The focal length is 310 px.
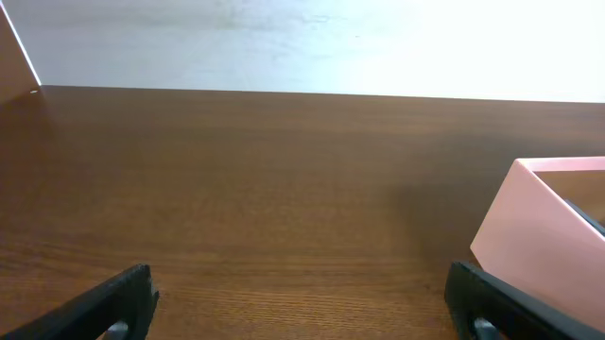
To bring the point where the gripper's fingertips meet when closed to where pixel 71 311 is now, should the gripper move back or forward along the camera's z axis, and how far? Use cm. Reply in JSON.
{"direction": "back", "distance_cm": 3.1}

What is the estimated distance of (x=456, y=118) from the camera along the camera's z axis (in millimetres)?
514

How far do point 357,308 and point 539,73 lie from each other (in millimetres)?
572

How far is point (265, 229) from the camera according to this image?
0.998 ft

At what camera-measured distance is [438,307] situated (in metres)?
0.24

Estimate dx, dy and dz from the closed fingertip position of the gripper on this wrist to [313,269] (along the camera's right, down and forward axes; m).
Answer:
(0.009, 0.052, 0.172)

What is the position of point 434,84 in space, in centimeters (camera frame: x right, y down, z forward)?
(24.5, -16.2, 57.3)

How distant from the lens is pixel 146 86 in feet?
1.97

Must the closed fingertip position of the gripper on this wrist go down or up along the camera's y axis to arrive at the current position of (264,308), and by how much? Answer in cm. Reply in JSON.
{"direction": "down", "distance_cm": 7.3}

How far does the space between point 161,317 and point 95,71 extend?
0.56 m

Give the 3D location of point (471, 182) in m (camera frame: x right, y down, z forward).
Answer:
(0.205, 0.015, 0.373)

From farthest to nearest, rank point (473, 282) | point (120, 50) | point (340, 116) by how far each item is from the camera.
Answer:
point (120, 50)
point (340, 116)
point (473, 282)

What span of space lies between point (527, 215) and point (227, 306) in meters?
0.23

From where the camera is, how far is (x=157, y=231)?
0.30m

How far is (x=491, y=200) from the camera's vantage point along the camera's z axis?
345 millimetres

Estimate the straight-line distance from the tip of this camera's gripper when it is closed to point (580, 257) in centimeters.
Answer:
18.5

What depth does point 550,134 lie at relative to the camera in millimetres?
475

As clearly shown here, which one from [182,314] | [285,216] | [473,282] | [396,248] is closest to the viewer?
[473,282]

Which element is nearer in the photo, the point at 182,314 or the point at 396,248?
the point at 182,314

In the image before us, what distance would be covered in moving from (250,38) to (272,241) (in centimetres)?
39.7

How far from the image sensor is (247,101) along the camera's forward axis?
55.9cm

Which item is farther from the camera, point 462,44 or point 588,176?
point 462,44

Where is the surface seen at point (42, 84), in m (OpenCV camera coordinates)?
(-0.525, -0.173, 0.608)

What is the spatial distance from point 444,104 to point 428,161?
20.9 cm

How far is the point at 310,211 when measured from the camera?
1.077 ft

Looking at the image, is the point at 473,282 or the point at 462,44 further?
the point at 462,44

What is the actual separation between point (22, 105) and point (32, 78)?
0.297 feet
